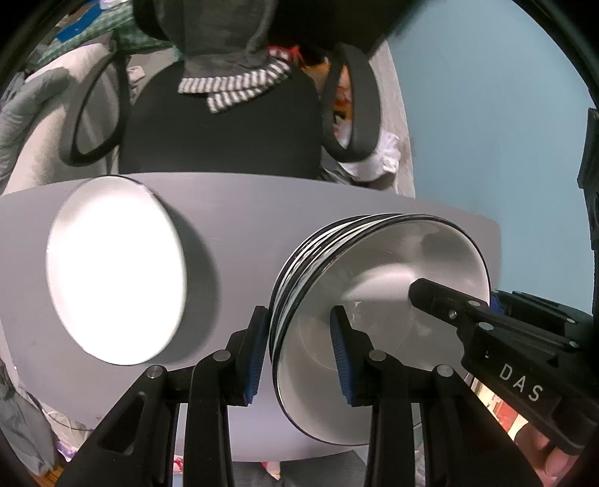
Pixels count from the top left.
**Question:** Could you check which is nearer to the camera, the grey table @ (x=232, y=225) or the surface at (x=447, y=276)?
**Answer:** The surface at (x=447, y=276)

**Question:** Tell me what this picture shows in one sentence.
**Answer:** Black gripper fingers are positioned around a tilted stack of white, dark-rimmed plates above a grey table, with another white plate lying to the left.

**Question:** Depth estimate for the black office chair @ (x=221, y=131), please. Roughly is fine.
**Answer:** 16 inches

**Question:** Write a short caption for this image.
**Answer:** Gripper handling a stack of white plates

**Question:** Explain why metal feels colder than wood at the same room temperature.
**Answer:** Metal conducts heat away from your skin faster than wood does.

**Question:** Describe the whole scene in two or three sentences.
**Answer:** A black gripper reaches over a grey table toward a tilted stack of white plates with dark rims, while a separate white plate sits on the left. Behind the table is a black office chair with grey and striped fabric draped on it. A light blue surface fills the upper right, and assorted cloth and clutter can be seen around the table.

